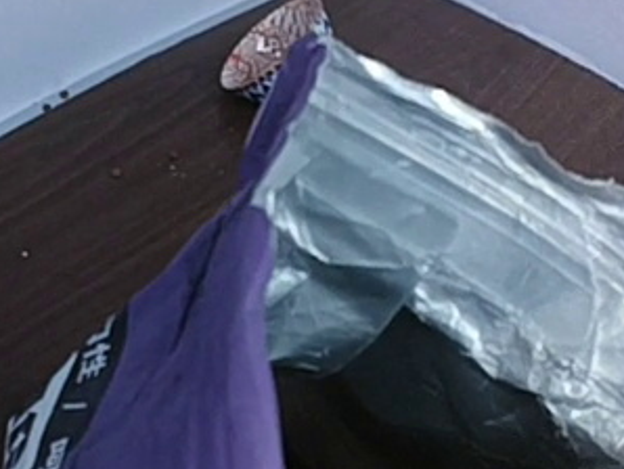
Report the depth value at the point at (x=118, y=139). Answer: Approx. 59.6 cm.
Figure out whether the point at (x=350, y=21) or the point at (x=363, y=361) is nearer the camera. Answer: The point at (x=363, y=361).
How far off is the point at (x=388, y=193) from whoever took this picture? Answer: Approx. 15.9 cm.
